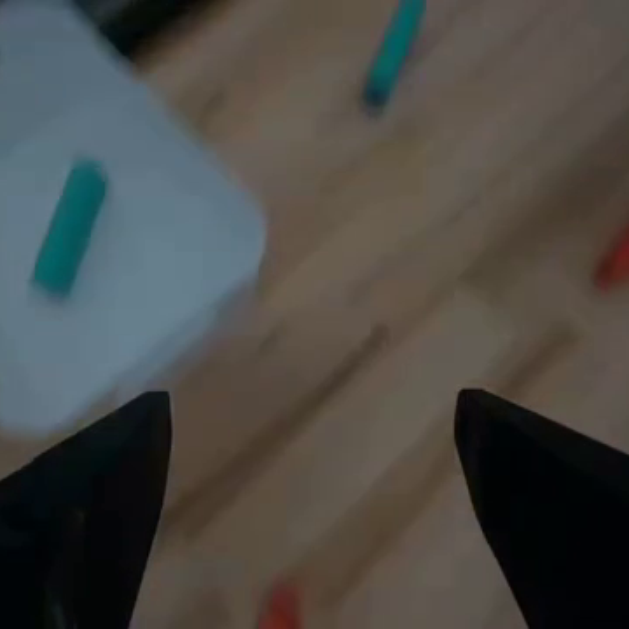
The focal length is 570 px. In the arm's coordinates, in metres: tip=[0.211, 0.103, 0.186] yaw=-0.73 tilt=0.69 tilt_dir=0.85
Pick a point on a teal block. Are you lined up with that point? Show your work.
Teal block: at (65, 228)
Where the gripper would land, going straight down: (285, 483)
Gap right in the picture ≈ -0.100 m
Gap up in the picture ≈ 0.105 m
Picture right, in the arm's axes = (cos(yaw), sin(yaw)) = (cos(-0.73), sin(-0.73)) = (0.745, -0.667)
Picture up, in the arm's axes = (-sin(yaw), cos(yaw)) = (0.667, 0.745)
Move = gap right × picture right + gap up × picture up = -0.100 × (0.745, -0.667) + 0.105 × (0.667, 0.745) = (-0.004, 0.145) m
New position = tip + move = (0.211, 0.103) + (-0.004, 0.145) = (0.207, 0.248) m
Length of the move = √((-0.004)² + 0.145²) = 0.145 m
Lined up (within 0.02 m)? 0.145 ≥ 0.02, so no
